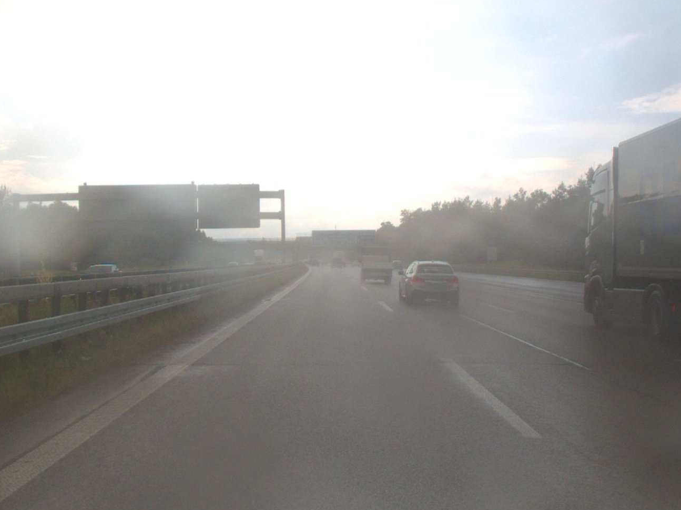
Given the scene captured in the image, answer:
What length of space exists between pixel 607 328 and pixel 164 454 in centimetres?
1442

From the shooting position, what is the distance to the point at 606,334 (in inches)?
693

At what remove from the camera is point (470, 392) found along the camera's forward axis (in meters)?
9.81

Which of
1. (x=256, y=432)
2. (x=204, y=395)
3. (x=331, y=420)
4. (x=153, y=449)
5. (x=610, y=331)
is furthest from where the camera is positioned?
(x=610, y=331)

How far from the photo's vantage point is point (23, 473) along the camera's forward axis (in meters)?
6.13

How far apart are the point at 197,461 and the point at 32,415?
2.82m

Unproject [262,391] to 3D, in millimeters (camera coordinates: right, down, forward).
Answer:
(-918, 1531, 10037)

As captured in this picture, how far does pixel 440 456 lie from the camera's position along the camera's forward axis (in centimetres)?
663

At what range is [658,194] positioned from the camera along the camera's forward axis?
53.6 feet

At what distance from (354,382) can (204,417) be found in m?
2.66

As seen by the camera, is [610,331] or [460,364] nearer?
[460,364]

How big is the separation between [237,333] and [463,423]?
10.2 metres

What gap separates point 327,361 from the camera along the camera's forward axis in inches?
497

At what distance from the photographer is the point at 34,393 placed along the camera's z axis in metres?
9.14

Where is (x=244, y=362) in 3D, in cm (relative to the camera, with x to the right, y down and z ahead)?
(-143, 154, 1275)

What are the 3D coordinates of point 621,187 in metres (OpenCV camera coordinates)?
(6.19, -1.43, 18.53)

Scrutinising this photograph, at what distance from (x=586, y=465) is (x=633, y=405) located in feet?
10.1

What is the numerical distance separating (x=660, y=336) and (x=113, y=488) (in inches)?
463

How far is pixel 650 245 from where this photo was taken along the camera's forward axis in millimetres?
15776

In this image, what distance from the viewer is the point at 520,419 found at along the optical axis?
8.16 meters

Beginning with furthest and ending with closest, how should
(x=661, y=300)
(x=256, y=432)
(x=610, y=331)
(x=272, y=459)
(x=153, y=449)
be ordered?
(x=610, y=331)
(x=661, y=300)
(x=256, y=432)
(x=153, y=449)
(x=272, y=459)

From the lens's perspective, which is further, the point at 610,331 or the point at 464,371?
the point at 610,331

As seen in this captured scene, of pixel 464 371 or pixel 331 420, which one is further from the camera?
pixel 464 371
